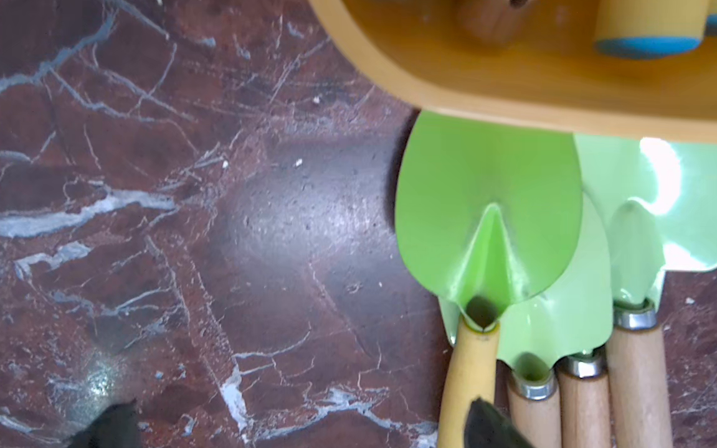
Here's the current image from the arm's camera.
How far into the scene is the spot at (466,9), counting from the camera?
137mm.

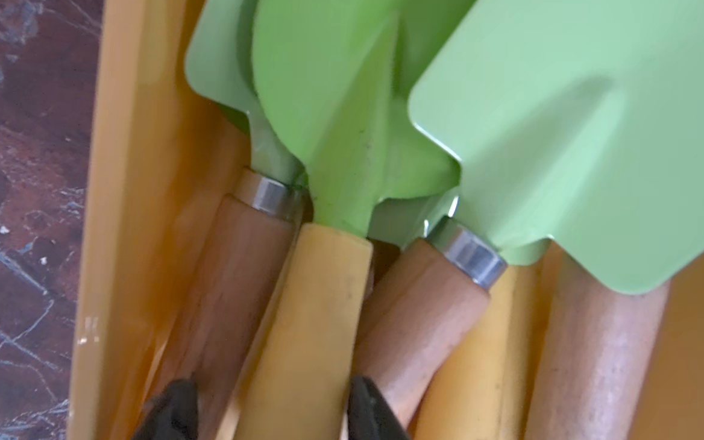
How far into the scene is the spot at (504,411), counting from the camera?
150mm.

